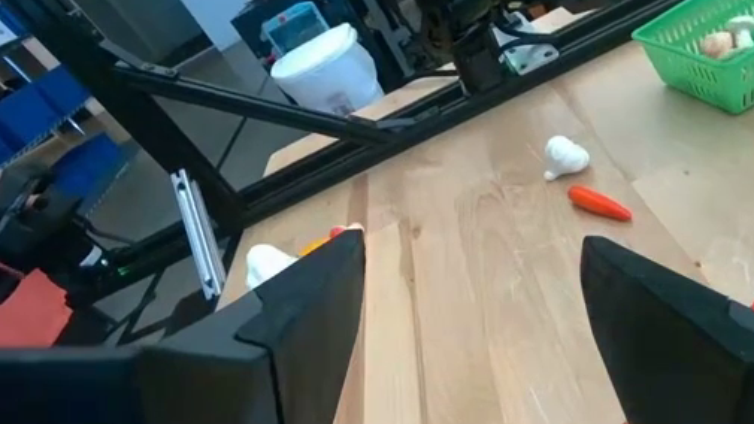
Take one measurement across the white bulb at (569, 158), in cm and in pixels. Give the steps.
Actual size ≈ 3.5 cm
Edge pixels: (545, 158), (589, 158)
Size in pixels = 589 - 545 = 44 px
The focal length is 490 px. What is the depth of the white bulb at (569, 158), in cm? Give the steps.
Distance = focal length · actual size / size in pixels = 490 · 3.5 / 44 = 39.0 cm
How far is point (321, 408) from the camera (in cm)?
7.6
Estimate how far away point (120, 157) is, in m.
3.732
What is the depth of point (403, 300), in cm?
38.9
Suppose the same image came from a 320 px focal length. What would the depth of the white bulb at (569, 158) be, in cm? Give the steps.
Distance = focal length · actual size / size in pixels = 320 · 3.5 / 44 = 25.5 cm
